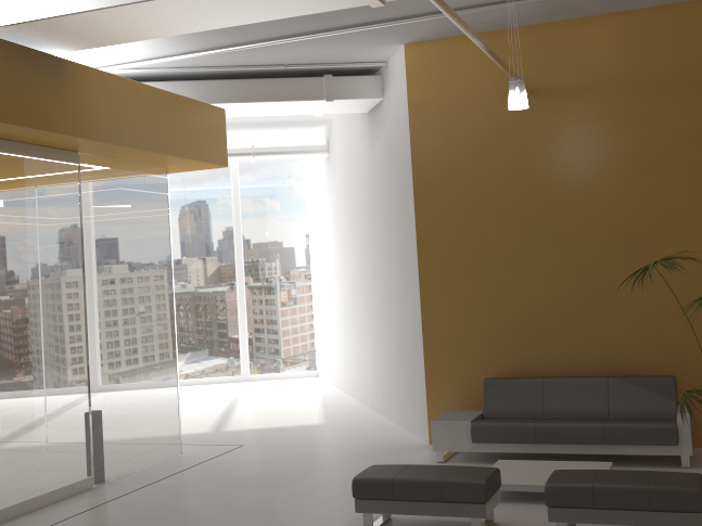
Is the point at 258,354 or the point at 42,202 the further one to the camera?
the point at 258,354

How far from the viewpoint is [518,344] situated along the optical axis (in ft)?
34.5

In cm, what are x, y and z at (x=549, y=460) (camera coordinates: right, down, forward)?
(194, 193, 964)

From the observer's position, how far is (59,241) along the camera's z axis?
8972 millimetres

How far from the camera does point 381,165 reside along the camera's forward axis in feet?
40.6

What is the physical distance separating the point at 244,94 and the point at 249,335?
7688 millimetres

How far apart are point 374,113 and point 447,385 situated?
3843mm

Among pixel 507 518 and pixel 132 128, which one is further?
pixel 132 128

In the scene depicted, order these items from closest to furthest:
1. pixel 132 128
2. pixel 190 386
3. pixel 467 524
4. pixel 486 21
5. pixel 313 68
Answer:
pixel 467 524 < pixel 132 128 < pixel 486 21 < pixel 313 68 < pixel 190 386

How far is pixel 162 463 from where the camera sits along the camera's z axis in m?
10.4

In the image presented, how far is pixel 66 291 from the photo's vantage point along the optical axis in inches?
356

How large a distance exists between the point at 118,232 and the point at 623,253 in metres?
5.24

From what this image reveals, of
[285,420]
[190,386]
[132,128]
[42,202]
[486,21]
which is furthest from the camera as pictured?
[190,386]

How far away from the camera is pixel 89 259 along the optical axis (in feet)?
30.9

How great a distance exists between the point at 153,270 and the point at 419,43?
12.8ft

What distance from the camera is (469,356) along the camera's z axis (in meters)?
10.7

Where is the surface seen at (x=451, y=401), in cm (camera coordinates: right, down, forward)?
(110, 152, 1074)

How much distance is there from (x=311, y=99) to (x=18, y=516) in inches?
239

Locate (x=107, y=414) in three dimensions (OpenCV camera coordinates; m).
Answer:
(-2.44, 1.52, 9.57)

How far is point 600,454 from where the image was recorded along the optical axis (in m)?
9.80

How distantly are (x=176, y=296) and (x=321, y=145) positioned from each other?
173 inches

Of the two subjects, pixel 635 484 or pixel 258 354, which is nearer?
pixel 635 484

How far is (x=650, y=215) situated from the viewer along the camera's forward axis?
32.9 feet
